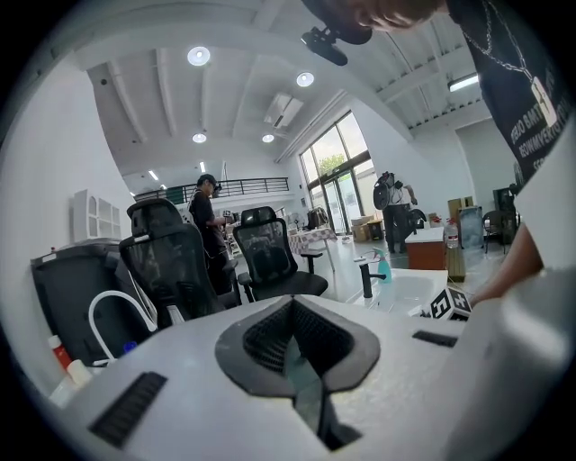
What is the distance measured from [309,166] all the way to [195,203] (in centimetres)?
625.6

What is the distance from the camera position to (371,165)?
13.040ft

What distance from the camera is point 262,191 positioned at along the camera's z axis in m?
6.698

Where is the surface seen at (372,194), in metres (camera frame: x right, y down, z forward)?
(2.908, -1.214, 4.227)

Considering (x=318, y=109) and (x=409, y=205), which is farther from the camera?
(x=318, y=109)

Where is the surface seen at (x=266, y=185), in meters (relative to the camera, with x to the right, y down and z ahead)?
(-1.125, -2.315, 6.779)

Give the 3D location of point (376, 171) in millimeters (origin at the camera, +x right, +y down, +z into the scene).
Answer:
(2644, -1753, 3487)

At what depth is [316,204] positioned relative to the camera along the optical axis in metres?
6.513

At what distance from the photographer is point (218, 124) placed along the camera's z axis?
486.8cm

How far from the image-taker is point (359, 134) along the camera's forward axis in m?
3.883

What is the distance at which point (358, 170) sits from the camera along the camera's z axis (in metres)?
4.430

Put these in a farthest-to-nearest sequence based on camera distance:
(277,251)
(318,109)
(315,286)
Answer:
(318,109), (277,251), (315,286)

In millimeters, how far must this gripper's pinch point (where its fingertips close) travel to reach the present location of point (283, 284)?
1032

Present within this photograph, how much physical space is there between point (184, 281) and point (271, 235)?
2.806ft

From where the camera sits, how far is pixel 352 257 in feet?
8.997

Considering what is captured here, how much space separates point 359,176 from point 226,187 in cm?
595.1

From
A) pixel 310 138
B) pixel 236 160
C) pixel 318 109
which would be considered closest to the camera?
pixel 318 109

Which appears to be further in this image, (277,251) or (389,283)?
(277,251)

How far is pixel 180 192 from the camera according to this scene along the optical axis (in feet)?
16.887

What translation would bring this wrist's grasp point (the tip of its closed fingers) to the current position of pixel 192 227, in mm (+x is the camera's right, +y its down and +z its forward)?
(-445, -64, 431)

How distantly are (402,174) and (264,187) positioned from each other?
5823 millimetres

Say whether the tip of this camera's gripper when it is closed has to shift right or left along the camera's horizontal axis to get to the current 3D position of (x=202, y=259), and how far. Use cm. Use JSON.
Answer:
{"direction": "left", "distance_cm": 41.3}

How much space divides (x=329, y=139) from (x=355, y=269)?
537.3cm

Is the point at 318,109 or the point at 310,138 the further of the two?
the point at 310,138

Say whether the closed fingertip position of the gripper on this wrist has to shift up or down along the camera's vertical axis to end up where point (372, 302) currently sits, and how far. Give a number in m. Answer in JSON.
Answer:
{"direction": "down", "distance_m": 0.305}

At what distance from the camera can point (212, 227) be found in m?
1.221

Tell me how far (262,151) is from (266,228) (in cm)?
695.3
